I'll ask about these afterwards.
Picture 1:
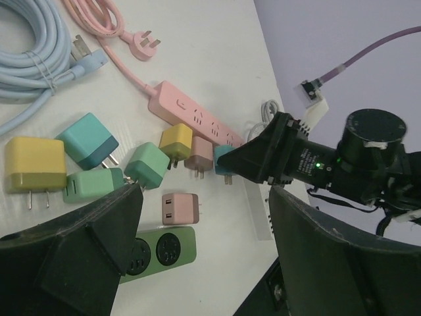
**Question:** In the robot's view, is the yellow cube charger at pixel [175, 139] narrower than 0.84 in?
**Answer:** Nope

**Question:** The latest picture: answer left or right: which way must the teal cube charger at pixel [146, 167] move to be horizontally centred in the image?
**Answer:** Right

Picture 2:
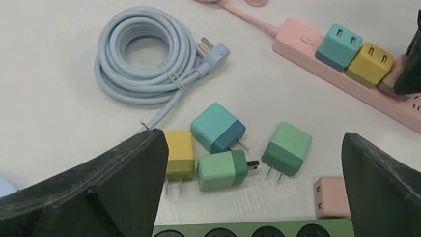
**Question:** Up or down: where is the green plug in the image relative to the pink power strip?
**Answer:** Down

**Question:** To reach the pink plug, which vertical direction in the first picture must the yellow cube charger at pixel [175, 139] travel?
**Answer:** Up

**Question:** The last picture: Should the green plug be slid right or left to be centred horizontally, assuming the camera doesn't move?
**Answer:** Left

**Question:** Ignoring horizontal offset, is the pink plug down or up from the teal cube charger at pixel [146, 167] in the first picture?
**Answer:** Up

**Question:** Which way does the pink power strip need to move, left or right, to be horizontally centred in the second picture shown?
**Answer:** Left

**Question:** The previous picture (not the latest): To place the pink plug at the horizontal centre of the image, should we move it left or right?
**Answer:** Right

